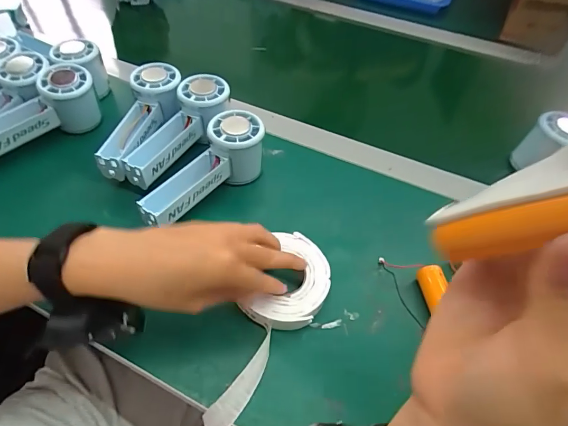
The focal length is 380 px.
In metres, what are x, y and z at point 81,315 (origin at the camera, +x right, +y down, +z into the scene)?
(-0.143, 0.073, 0.256)

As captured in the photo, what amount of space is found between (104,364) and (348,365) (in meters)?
0.284

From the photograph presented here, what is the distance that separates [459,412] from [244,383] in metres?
0.165

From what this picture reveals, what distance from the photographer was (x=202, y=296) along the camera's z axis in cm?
25.4

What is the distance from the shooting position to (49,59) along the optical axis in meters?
0.435

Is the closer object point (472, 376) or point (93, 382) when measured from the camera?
point (472, 376)

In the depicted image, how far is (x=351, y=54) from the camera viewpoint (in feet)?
2.636

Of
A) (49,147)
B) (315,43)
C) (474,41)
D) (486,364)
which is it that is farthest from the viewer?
(315,43)

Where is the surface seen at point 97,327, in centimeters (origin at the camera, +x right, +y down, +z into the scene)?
(-13.5, 8.3, 26.2)

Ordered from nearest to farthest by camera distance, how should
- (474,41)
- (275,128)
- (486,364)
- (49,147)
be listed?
1. (486,364)
2. (49,147)
3. (275,128)
4. (474,41)

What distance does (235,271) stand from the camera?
0.845 feet

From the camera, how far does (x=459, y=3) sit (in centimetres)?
76.6

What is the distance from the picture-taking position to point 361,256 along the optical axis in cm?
36.4

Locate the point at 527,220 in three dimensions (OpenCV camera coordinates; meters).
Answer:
(0.086, 0.003, 0.140)

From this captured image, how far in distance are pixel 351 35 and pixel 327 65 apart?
0.115m

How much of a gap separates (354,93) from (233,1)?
14.35 inches

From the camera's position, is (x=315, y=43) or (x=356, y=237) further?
(x=315, y=43)

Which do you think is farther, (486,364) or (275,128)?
(275,128)

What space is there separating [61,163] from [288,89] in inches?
26.15

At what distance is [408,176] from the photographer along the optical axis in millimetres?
435

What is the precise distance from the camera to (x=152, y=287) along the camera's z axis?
24.5 cm

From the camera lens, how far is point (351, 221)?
1.287 feet

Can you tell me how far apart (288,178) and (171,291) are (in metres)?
0.219
